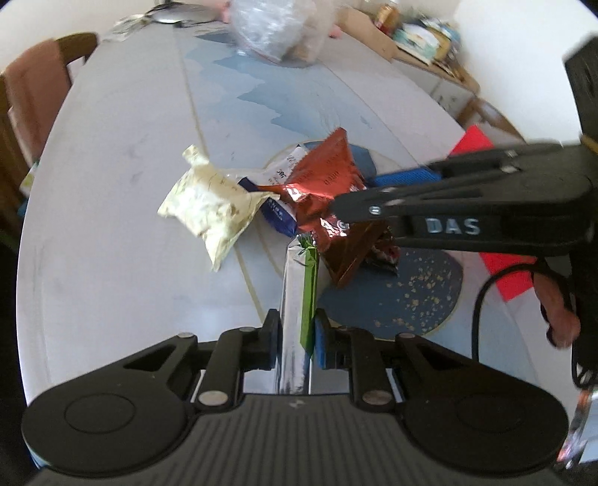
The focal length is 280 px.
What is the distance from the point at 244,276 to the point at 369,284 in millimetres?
106

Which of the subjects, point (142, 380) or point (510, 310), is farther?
point (510, 310)

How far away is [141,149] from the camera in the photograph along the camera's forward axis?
0.238m

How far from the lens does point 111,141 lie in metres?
0.233

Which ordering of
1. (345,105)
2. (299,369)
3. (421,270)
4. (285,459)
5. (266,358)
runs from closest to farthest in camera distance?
(285,459) < (266,358) < (299,369) < (421,270) < (345,105)

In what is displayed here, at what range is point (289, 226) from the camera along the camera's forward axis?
223 mm

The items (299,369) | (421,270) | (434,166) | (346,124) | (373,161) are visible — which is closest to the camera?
(299,369)

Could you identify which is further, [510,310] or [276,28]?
[276,28]

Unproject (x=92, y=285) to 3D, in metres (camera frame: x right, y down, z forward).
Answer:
(-0.147, 0.026, 0.162)

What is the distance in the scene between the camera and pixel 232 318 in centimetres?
18.5

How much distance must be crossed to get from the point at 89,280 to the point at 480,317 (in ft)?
1.215

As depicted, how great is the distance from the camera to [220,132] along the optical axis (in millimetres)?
281

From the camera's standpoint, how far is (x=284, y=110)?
0.341 metres

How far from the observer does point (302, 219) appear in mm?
194

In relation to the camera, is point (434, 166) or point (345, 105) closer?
point (434, 166)

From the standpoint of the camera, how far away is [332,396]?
6.1 centimetres

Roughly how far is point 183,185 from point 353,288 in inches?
6.06

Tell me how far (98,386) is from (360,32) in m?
1.062

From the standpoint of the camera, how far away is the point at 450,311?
0.804 ft

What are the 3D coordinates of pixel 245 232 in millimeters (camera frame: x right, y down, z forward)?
(-41, -14, 224)

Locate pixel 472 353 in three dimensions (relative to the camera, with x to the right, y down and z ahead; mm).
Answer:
(179, 105, 226)

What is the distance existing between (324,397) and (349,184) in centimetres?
15.1

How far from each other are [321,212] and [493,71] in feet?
4.276
